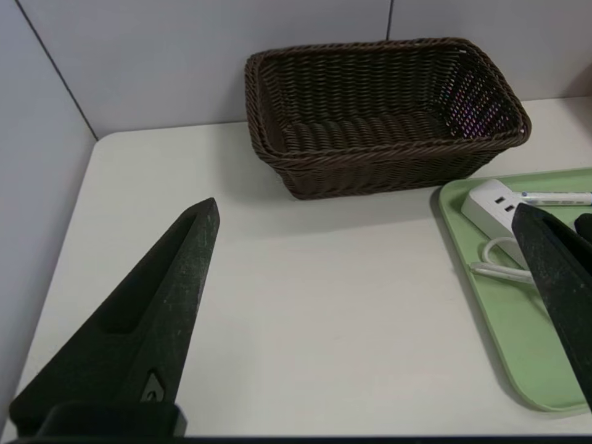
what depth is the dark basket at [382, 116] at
0.558 m from the camera.
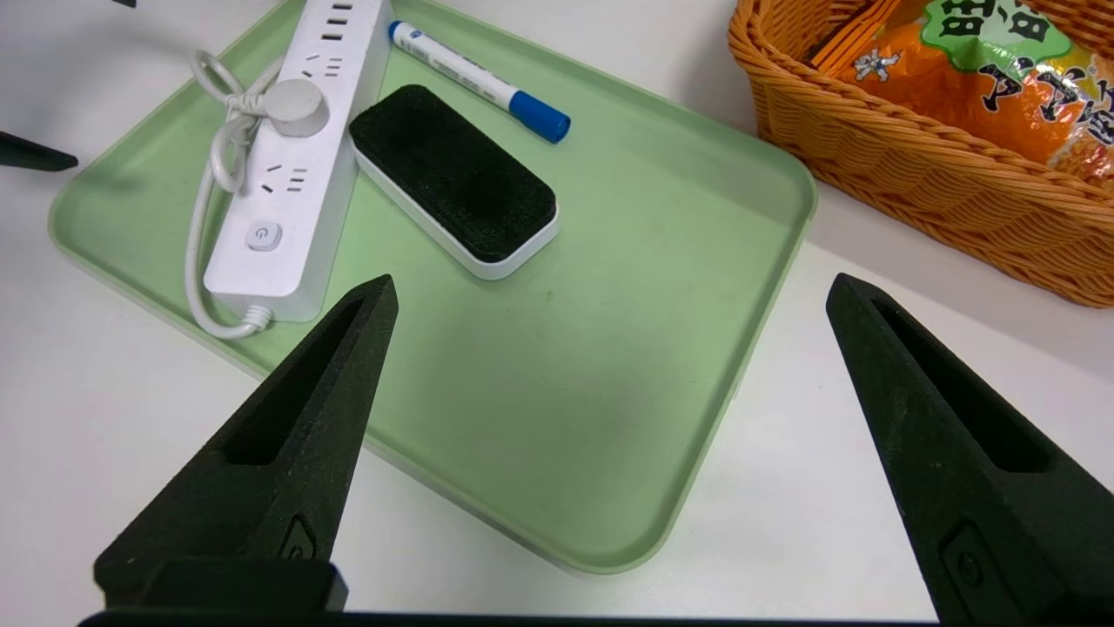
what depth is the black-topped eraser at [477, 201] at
0.295 m from the camera.
